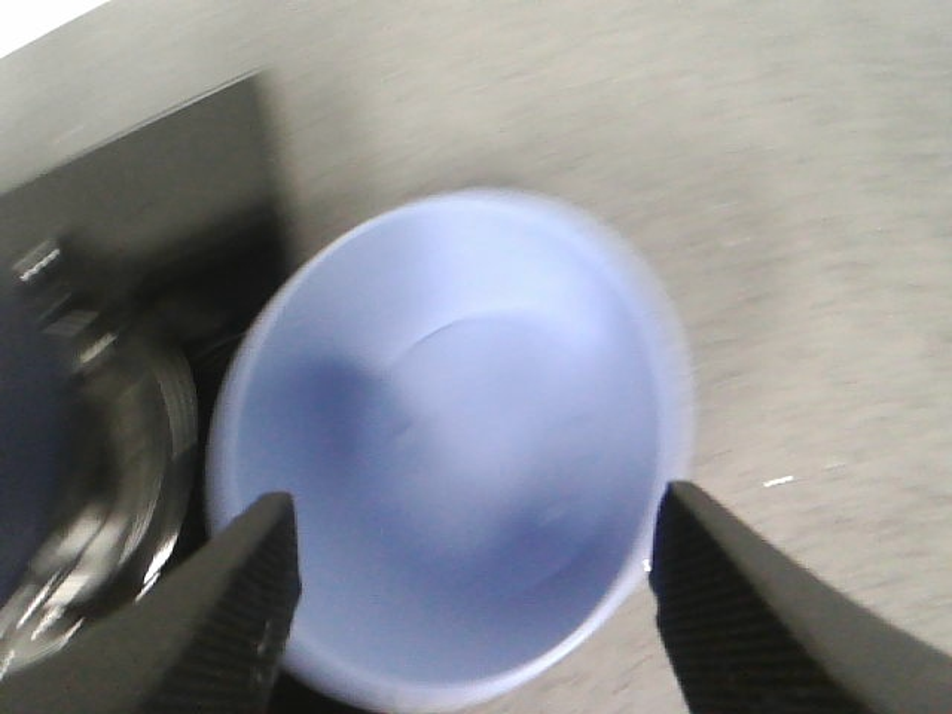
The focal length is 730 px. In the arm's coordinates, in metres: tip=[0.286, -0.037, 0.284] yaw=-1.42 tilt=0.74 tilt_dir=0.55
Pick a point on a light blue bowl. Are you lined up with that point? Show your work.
Light blue bowl: at (461, 390)
Going straight down, the gripper lands at: (607, 553)
Offset right in the image ≈ -0.062 m
Offset up in the image ≈ 0.066 m
Image right, in the arm's axes = (cos(yaw), sin(yaw)) = (cos(-1.42), sin(-1.42)) = (0.150, -0.989)
Image up, in the arm's axes = (-sin(yaw), cos(yaw)) = (0.989, 0.150)
Move = offset right * image right + offset up * image up = -0.062 * (0.150, -0.989) + 0.066 * (0.989, 0.150) = (0.056, 0.071) m
Goal = tip + move = (0.286, -0.037) + (0.056, 0.071) = (0.342, 0.034) m
Length of the move = sqrt(0.056^2 + 0.071^2) = 0.090 m
Lined up (within 0.02 m)? 0.090 >= 0.02, so no
